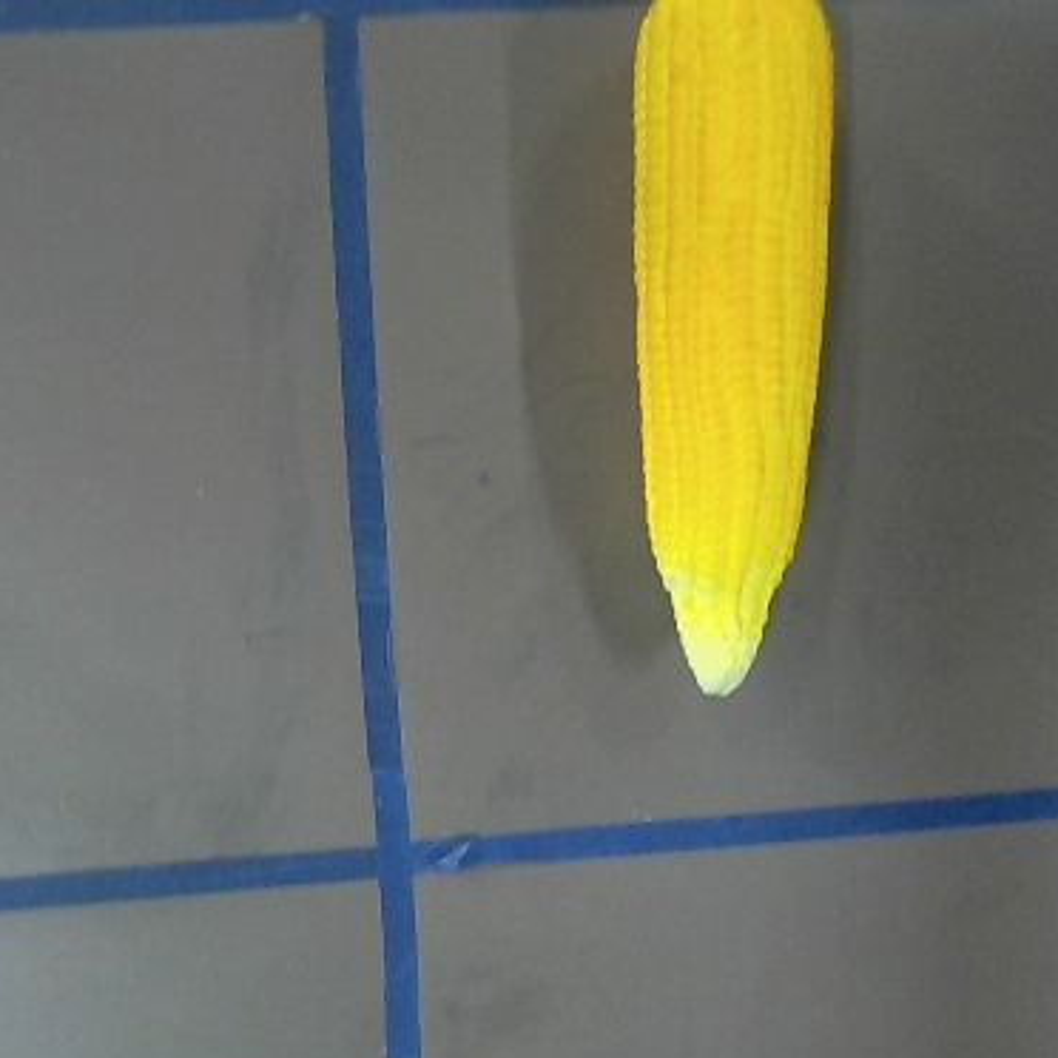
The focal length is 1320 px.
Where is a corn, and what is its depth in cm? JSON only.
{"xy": [732, 72], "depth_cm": 32.3}
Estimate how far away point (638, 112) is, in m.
0.34
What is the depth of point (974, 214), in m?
0.38
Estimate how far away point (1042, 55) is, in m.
0.37
